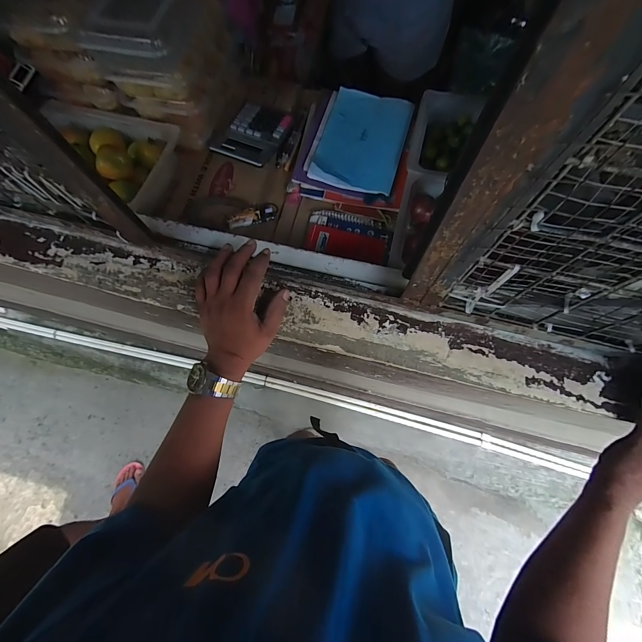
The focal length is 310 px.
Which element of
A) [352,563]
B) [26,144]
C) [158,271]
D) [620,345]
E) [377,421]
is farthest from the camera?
[377,421]

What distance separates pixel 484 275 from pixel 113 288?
1.593 feet

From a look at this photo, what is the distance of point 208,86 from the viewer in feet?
1.787

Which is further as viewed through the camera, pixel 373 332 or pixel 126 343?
pixel 126 343

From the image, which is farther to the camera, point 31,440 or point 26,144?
point 31,440

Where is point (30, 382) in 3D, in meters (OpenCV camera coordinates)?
(-1.428, 0.300, 1.520)

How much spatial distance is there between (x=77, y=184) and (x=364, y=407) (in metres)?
1.129

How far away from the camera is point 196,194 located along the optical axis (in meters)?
0.565

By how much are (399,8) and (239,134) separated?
2.782 feet

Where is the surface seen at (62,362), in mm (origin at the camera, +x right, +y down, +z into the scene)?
(-1258, 202, 1504)

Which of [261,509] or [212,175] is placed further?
[212,175]

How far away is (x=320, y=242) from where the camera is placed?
1.725 feet

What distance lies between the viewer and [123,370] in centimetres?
141.8

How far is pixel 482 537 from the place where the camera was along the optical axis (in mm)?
1242

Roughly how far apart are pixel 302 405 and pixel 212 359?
101.8 centimetres

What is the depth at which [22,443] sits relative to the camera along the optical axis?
1462 millimetres

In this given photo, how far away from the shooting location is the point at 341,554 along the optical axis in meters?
0.270

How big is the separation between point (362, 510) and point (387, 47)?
1406 mm

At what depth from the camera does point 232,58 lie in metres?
0.593

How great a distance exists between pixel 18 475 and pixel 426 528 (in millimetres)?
1898

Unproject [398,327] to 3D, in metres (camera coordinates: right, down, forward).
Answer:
(0.104, 0.009, 0.414)

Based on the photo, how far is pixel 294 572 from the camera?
23.8 cm

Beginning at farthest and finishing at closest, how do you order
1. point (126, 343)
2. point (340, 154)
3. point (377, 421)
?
1. point (126, 343)
2. point (377, 421)
3. point (340, 154)
